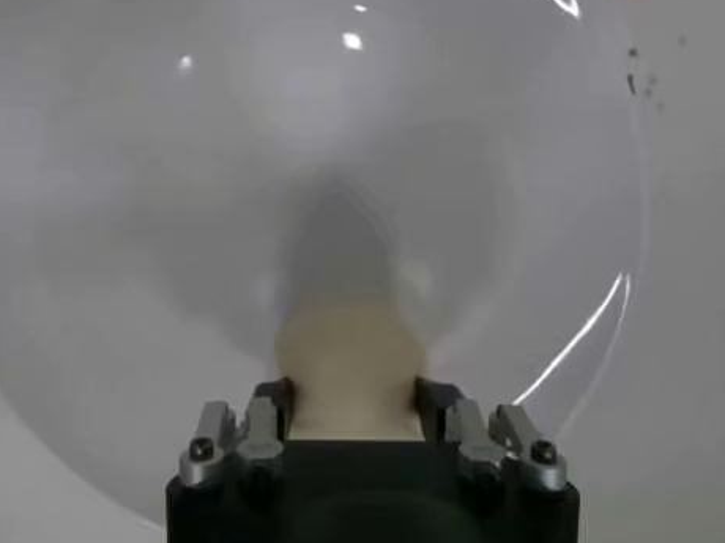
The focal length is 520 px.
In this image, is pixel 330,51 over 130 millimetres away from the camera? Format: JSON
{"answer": true}

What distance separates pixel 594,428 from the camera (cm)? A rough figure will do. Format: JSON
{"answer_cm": 27}

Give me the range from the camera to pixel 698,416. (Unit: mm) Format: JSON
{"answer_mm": 281}

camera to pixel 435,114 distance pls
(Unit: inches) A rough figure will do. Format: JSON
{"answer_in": 10}

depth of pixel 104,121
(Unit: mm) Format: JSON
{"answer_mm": 232}

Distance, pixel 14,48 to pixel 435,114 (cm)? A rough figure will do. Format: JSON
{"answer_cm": 20}

